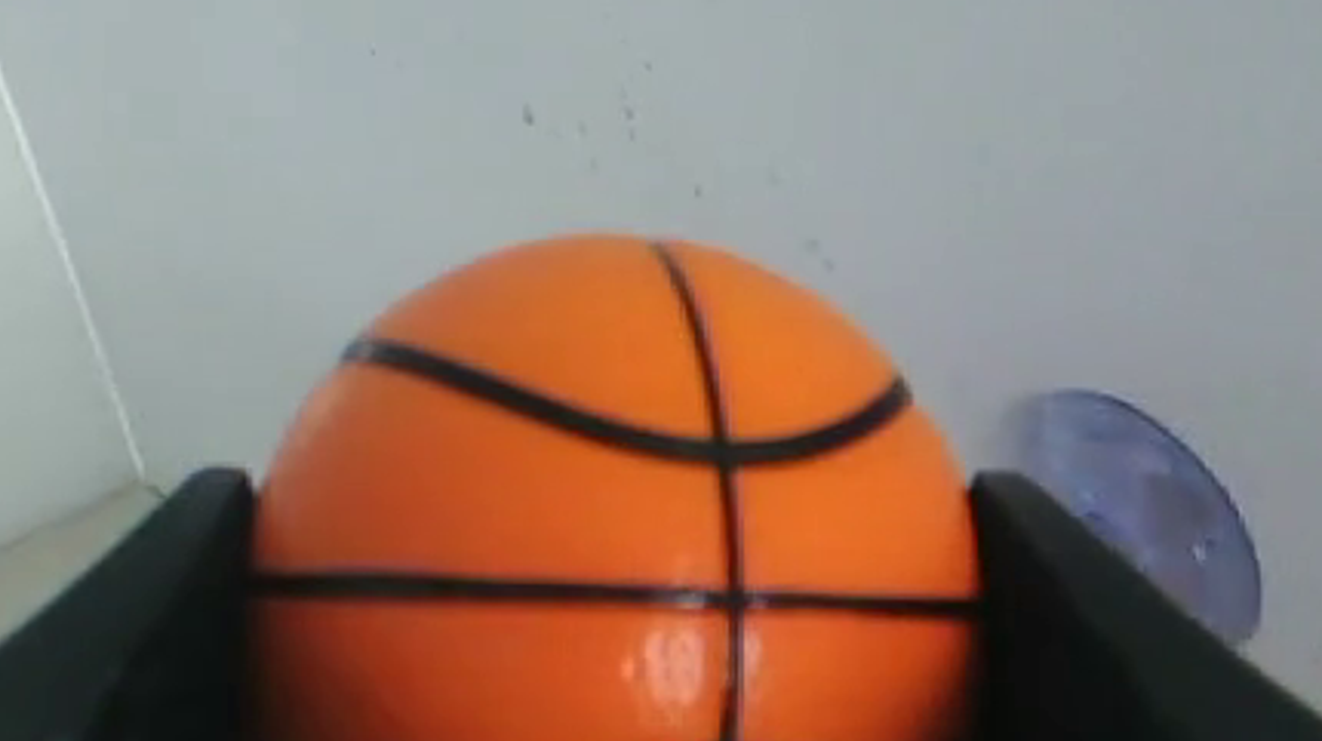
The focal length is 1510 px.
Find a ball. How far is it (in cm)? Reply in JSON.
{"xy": [616, 545], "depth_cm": 9.3}
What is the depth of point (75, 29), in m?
0.627
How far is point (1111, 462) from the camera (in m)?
0.216
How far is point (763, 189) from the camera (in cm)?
26.8
